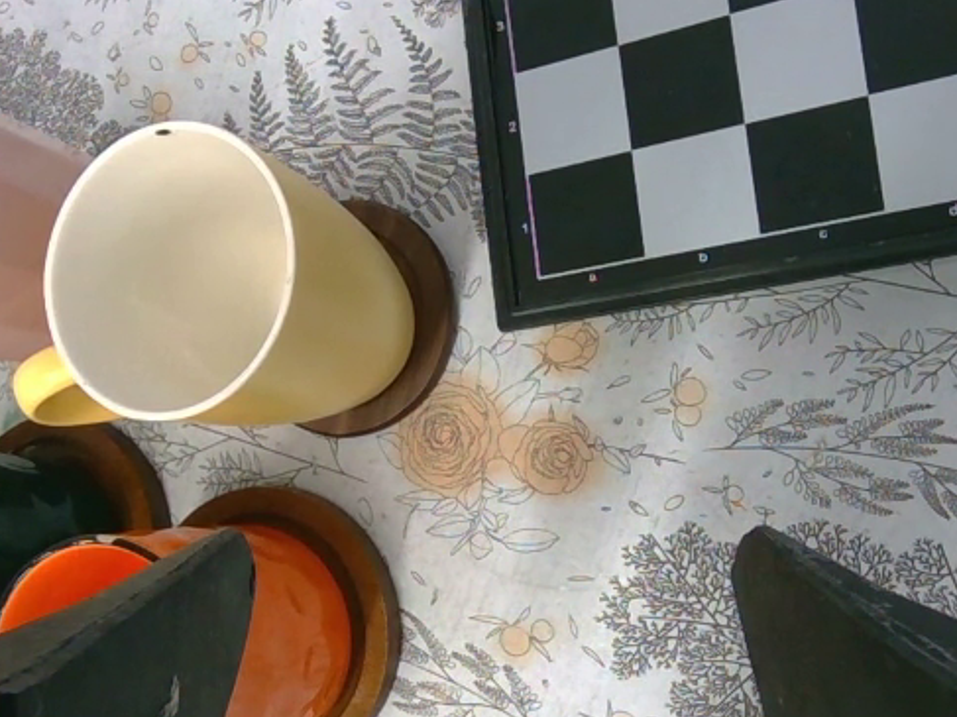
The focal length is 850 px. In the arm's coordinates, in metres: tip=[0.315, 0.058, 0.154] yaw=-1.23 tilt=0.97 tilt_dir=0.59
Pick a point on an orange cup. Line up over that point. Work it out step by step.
Orange cup: pixel (295, 659)
Spot straight below the gripper: (643, 516)
Error right in the picture ≈ -0.099 m
Error up in the picture ≈ -0.043 m
Picture right, in the arm's axes = (cos(yaw), sin(yaw)) = (cos(-1.23), sin(-1.23)) = (0.334, -0.942)
Picture up, in the arm's axes = (-sin(yaw), cos(yaw)) = (0.942, 0.334)
Move = error right · picture right + error up · picture up = -0.099 · (0.334, -0.942) + (-0.043) · (0.942, 0.334) = (-0.074, 0.079) m
Goal = tip + move = (0.315, 0.058) + (-0.074, 0.079) = (0.241, 0.137) m
Distance to move = √((-0.074)² + 0.079²) = 0.108 m
Already lined up (within 0.02 m)? 0.108 ≥ 0.02, so no
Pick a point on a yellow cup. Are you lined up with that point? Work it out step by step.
Yellow cup: pixel (226, 293)
Spot straight below the gripper: (643, 516)
Error right in the picture ≈ -0.122 m
Error up in the picture ≈ 0.073 m
Picture right, in the arm's axes = (cos(yaw), sin(yaw)) = (cos(-1.23), sin(-1.23)) = (0.334, -0.942)
Picture up, in the arm's axes = (-sin(yaw), cos(yaw)) = (0.942, 0.334)
Move = error right · picture right + error up · picture up = -0.122 · (0.334, -0.942) + 0.073 · (0.942, 0.334) = (0.028, 0.139) m
Goal = tip + move = (0.315, 0.058) + (0.028, 0.139) = (0.343, 0.197) m
Distance to move = √(0.028² + 0.139²) = 0.142 m
Lined up (within 0.02 m)? 0.142 ≥ 0.02, so no
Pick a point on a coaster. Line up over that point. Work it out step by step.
Coaster: pixel (283, 509)
Spot straight below the gripper: (643, 516)
Error right in the picture ≈ -0.136 m
Error up in the picture ≈ 0.002 m
Picture right, in the arm's axes = (cos(yaw), sin(yaw)) = (cos(-1.23), sin(-1.23)) = (0.334, -0.942)
Picture up, in the arm's axes = (-sin(yaw), cos(yaw)) = (0.942, 0.334)
Move = error right · picture right + error up · picture up = -0.136 · (0.334, -0.942) + 0.002 · (0.942, 0.334) = (-0.044, 0.129) m
Goal = tip + move = (0.315, 0.058) + (-0.044, 0.129) = (0.271, 0.187) m
Distance to move = √((-0.044)² + 0.129²) = 0.136 m
Already lined up (within 0.02 m)? 0.136 ≥ 0.02, so no
